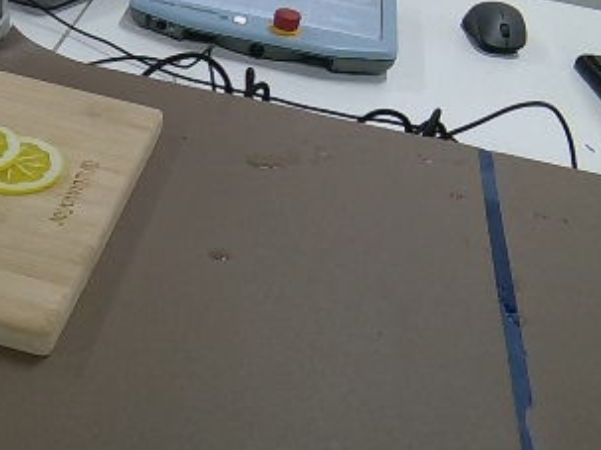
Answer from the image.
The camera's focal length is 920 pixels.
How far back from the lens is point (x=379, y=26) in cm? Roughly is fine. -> 106 cm
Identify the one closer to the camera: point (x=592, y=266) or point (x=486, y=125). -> Point (x=592, y=266)
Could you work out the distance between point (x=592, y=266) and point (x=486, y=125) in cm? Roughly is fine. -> 39 cm
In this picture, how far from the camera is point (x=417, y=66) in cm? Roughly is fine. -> 106 cm
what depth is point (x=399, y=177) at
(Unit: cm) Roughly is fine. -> 65 cm
